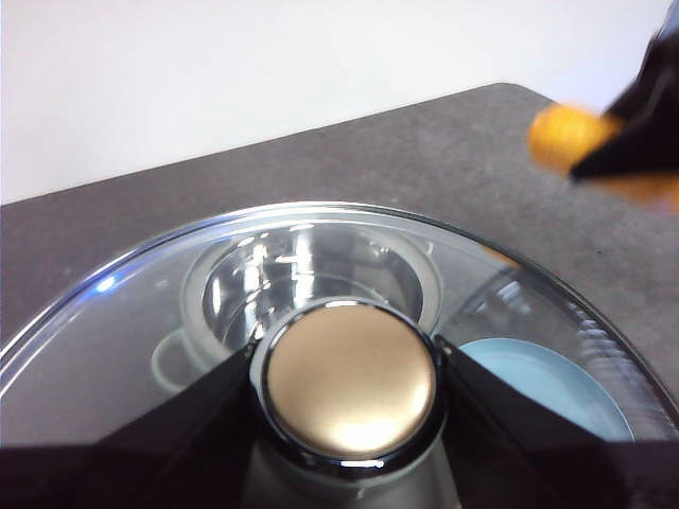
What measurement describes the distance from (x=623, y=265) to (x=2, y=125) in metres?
0.89

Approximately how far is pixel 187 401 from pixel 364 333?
39 mm

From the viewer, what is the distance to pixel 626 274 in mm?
663

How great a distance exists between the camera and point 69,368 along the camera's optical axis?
0.16 metres

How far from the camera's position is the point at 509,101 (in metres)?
1.08

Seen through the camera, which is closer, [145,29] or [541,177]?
[145,29]

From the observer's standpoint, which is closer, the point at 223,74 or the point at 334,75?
the point at 223,74

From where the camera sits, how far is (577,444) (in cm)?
7.3

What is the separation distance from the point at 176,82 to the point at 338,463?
2.625 feet

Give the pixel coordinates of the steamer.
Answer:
[309, 276]

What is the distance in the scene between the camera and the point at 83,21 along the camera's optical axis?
0.66 meters

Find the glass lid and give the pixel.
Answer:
(128, 339)

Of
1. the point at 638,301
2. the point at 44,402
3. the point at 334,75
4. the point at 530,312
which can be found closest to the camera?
the point at 44,402

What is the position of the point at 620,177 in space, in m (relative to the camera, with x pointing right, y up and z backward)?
(0.130, 0.037, -0.231)

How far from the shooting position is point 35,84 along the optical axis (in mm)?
672

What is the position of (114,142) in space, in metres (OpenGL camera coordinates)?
(-0.375, 0.181, -0.777)

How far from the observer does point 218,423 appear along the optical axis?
0.09 m

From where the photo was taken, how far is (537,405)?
92 mm

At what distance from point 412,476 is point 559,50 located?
1339mm

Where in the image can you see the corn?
(568, 137)
